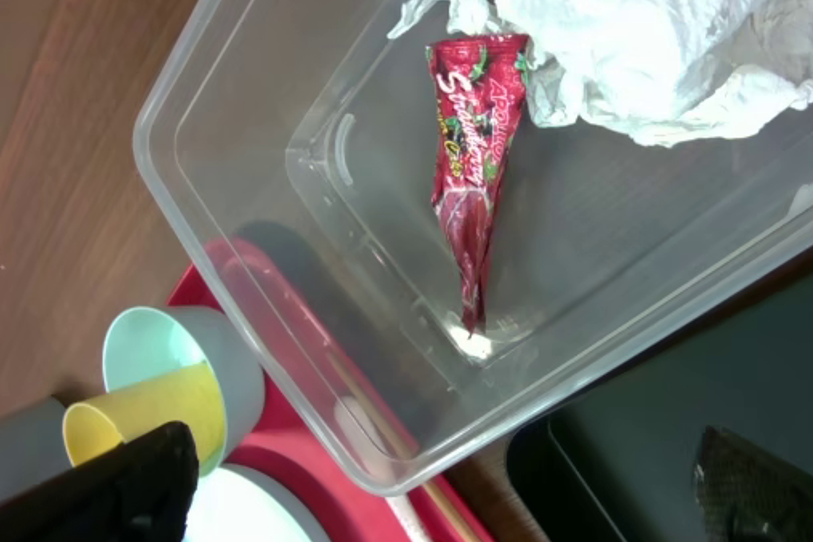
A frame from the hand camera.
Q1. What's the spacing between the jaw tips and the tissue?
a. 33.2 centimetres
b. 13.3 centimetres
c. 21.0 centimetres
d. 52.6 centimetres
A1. b

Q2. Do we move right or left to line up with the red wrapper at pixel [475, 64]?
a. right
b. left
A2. a

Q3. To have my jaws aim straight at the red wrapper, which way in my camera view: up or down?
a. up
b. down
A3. a

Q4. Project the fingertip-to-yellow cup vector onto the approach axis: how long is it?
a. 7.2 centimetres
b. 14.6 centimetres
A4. b

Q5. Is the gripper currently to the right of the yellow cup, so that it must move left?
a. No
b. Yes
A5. b

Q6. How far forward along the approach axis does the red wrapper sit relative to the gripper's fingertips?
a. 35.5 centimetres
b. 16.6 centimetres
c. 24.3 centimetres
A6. b

